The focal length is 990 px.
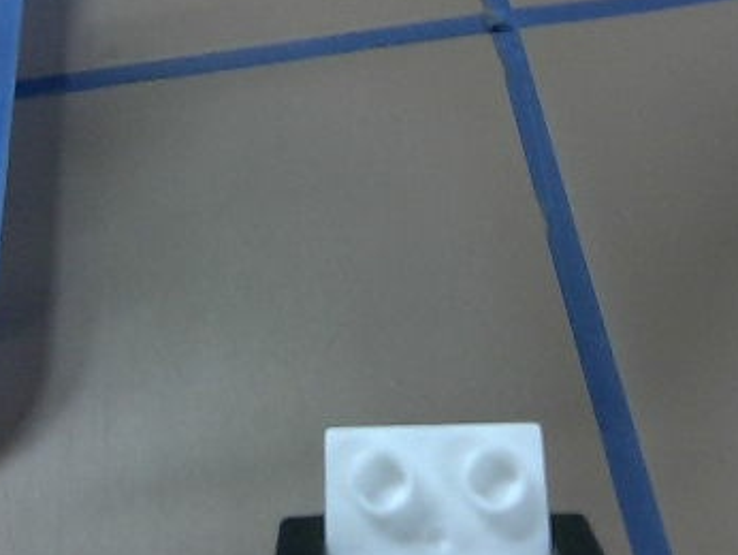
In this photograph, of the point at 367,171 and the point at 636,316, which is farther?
the point at 367,171

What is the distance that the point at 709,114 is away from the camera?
33.7 centimetres

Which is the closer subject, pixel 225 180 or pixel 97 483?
pixel 97 483

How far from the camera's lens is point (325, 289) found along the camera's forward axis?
0.31m

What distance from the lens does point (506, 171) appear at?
13.04 inches

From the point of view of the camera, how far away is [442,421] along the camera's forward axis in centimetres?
28.8

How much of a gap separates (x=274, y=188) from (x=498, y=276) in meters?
0.08

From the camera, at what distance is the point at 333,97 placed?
354 mm

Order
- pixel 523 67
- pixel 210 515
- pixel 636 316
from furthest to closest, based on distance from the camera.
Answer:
pixel 523 67 > pixel 636 316 > pixel 210 515

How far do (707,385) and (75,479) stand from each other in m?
0.18

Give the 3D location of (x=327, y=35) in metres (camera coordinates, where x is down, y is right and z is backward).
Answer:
(-0.091, -0.016, -0.370)

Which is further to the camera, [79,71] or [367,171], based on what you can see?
[79,71]

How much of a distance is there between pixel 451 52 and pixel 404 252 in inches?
3.45

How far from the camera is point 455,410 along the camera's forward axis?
289 millimetres

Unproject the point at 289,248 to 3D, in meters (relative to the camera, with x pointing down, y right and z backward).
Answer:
(-0.009, -0.026, -0.323)

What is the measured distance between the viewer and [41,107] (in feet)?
1.19

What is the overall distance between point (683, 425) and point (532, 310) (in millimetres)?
54

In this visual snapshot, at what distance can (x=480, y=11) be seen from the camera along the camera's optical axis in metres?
0.37

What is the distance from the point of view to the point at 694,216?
0.32 metres

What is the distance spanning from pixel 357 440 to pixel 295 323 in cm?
16.4

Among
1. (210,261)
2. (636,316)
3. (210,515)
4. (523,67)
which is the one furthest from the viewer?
(523,67)

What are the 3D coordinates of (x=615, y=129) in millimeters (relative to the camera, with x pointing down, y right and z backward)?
(-51, 84, -337)

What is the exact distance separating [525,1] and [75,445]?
0.737 feet
